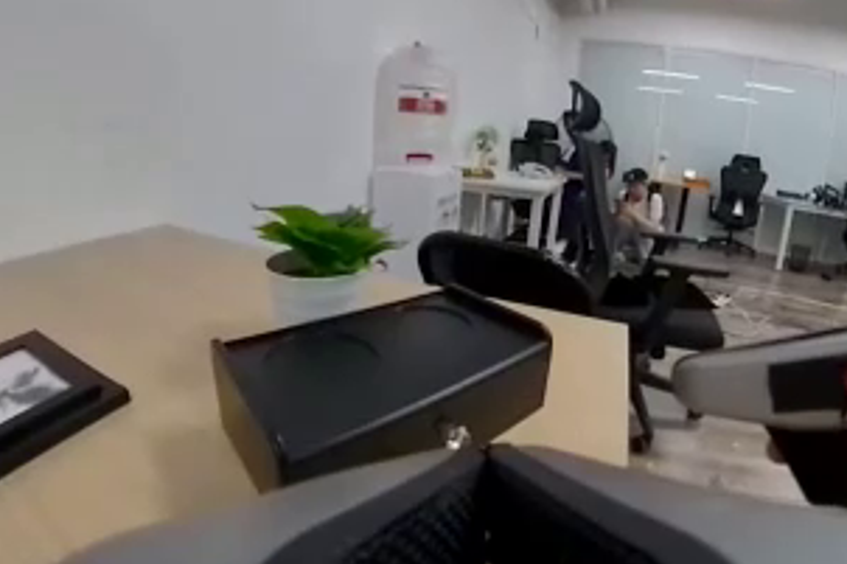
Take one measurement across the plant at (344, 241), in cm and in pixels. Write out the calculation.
Physical size ≈ 12.5 cm
Edge pixels: (265, 241), (391, 241)
Size in the image = 391 - 265 = 126 px
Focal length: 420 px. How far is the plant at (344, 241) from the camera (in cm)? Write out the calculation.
Distance = focal length · physical size / size in the image = 420 · 12.5 / 126 = 41.7 cm
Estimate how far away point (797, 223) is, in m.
3.883
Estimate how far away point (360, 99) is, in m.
1.513
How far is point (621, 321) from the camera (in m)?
1.370
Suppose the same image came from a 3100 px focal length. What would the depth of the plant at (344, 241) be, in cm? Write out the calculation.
Distance = focal length · physical size / size in the image = 3100 · 12.5 / 126 = 307.5 cm
